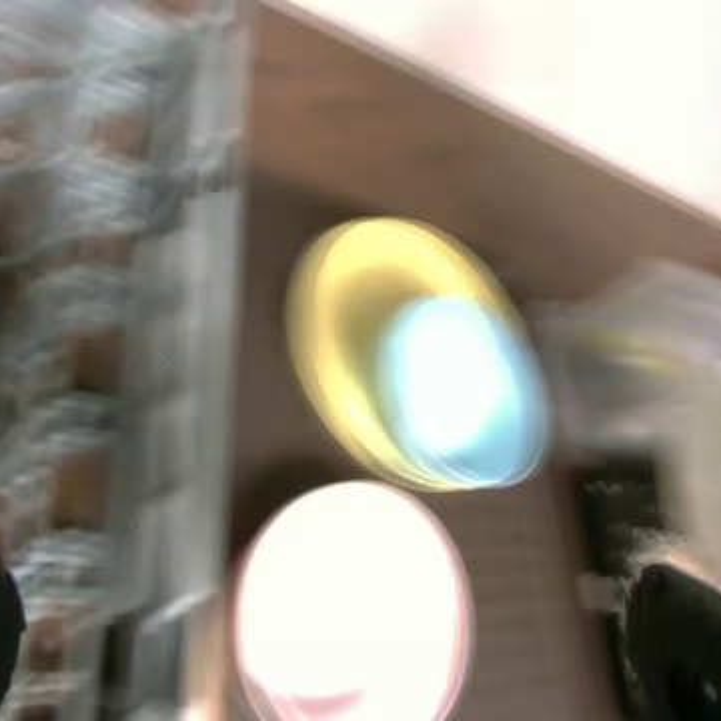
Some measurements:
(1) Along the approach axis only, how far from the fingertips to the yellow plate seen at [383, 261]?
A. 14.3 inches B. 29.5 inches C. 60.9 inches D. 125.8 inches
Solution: A.
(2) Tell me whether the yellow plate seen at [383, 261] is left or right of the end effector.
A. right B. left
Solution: A.
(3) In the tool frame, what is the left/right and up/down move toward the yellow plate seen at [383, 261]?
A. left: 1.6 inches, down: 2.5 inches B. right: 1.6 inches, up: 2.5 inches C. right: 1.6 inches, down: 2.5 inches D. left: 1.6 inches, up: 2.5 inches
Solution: C.
